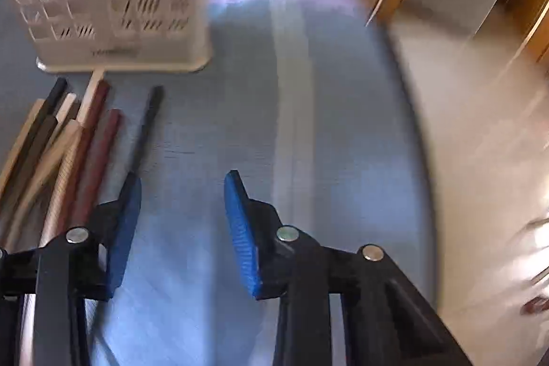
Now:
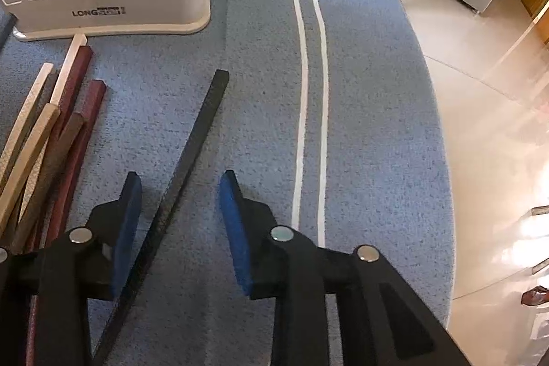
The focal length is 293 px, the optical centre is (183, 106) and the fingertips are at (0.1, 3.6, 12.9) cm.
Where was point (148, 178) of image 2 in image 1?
[157, 192]
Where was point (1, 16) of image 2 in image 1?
[23, 47]
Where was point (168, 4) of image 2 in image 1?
[176, 47]
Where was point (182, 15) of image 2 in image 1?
[187, 56]
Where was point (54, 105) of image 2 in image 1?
[76, 130]
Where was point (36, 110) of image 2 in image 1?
[58, 134]
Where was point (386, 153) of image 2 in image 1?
[367, 170]
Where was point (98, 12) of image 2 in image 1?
[115, 52]
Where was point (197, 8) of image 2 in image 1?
[199, 51]
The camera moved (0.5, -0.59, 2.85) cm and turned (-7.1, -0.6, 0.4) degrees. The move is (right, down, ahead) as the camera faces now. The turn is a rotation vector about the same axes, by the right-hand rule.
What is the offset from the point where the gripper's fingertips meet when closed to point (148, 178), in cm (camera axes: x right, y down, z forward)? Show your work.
In image 1: (157, 192)
Lens distortion: small
With the camera's turn undone = (157, 192) rotated by (7.1, 0.6, -0.4) degrees = (161, 154)
Shift in y = 154 − 178 = -24 px
Pixels from centre = 154 − 106 = 48 px
Depth = (focal length × move down − pixels from centre × move ahead) ÷ shift = (293 × (-0.59) − 48 × 2.85) ÷ (-24) = (-172.87 − 136.8) ÷ (-24) = -309.67 ÷ (-24) = 12.9 cm
Right of the camera = (x − centre x) × depth ÷ focal length = (148 − 183) × 12.9 ÷ 293 = -1.5 cm
Down from the camera = (y − centre y) × depth ÷ focal length = (178 − 106) × 12.9 ÷ 293 = 3.2 cm
Offset = (right, down, depth) − fingertips = (-1.5, 3.2, 12.9) − (0.1, 3.6, 12.9) = (-1.6, -0.4, 0.0) cm
Between the fingers? yes
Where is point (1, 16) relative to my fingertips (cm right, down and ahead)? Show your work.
In image 1: (23, 47)
Lens distortion: too large to triangulate
Estimated depth ≈ 17.7 cm
Right of the camera ≈ -13.4 cm
Down from the camera ≈ -6.6 cm
Offset = (right, down, depth) − fingertips = (-13.4, -6.6, 17.7) − (0.1, 3.6, 12.9) = (-13.5, -10.2, 4.8) cm
Between the fingers? no
